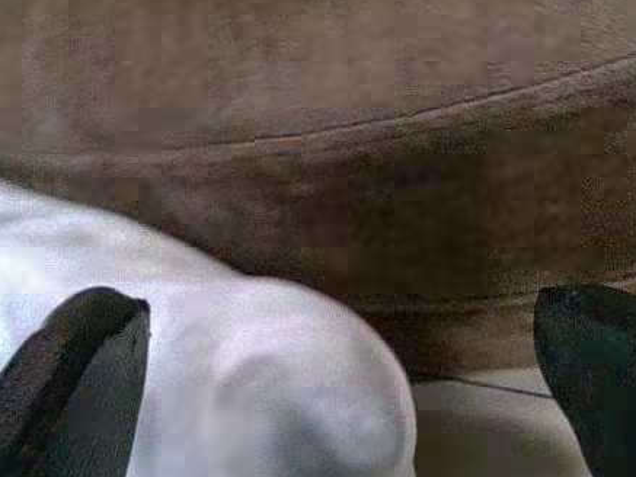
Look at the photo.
At what distance from the camera does the point at x=115, y=118 appear? Use a full sentence.
Along the camera's viewing axis, the point at x=115, y=118 is 205 mm out.

Work out whether the point at x=514, y=189 or the point at x=102, y=293 is the more distant one. Use a full sentence.
Ranking the point at x=514, y=189 and the point at x=102, y=293 by depth, the farther comes out as the point at x=514, y=189.

Is it more than 78 mm from the camera to the point at x=348, y=58? True or false?
true

the point at x=72, y=406 or the point at x=582, y=135 nearer to camera
Use a full sentence.
Looking at the point at x=72, y=406 and the point at x=582, y=135, the camera sits closer to the point at x=72, y=406.

Tell me if the point at x=434, y=157 is nearer to the camera than 80 mm. True or false?
false

